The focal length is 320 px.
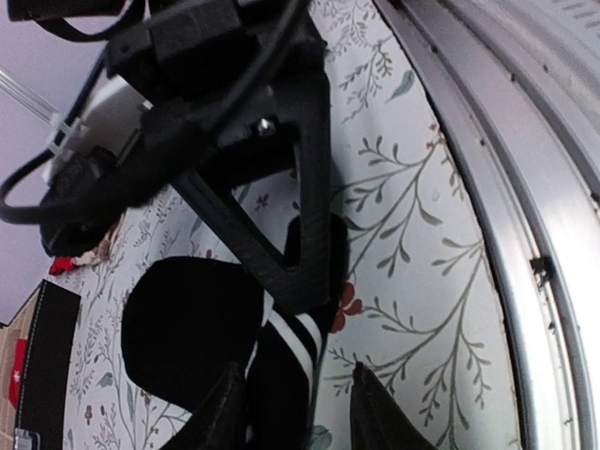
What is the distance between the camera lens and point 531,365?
0.069m

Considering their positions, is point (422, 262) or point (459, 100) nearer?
point (422, 262)

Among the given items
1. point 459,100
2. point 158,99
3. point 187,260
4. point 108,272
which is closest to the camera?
point 158,99

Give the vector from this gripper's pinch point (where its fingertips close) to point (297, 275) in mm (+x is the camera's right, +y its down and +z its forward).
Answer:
(0, -34, 12)

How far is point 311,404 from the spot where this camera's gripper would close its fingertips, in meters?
0.019

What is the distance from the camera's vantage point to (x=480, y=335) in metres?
0.083

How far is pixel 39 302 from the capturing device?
0.797 ft

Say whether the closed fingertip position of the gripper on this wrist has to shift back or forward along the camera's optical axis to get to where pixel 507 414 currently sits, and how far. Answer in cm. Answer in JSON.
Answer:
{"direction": "back", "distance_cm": 2.7}

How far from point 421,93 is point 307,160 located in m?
0.089

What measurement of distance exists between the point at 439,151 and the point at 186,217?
0.172m

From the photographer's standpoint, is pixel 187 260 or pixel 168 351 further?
pixel 187 260

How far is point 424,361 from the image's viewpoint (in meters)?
0.090

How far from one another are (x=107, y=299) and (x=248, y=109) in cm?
23.7

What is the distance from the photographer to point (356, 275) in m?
0.121

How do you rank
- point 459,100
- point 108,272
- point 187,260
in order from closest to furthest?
point 459,100 < point 187,260 < point 108,272

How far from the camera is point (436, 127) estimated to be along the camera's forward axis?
13.1 centimetres

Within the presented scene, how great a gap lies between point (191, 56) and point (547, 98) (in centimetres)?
13.9

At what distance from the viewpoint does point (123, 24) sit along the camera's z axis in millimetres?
120

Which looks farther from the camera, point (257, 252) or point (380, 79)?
point (380, 79)

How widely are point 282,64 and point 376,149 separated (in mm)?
73

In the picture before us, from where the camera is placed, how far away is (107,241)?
0.283 metres

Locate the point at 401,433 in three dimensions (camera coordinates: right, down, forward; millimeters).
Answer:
(23, 47, 57)

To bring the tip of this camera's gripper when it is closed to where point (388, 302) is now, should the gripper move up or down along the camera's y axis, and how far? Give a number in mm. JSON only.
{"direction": "up", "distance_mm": 23}

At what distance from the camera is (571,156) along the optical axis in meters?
0.087

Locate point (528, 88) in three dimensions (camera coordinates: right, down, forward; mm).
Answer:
(104, -59, 109)

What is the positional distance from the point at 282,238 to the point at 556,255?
11.7 cm

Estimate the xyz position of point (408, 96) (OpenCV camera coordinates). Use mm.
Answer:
(58, -65, 151)
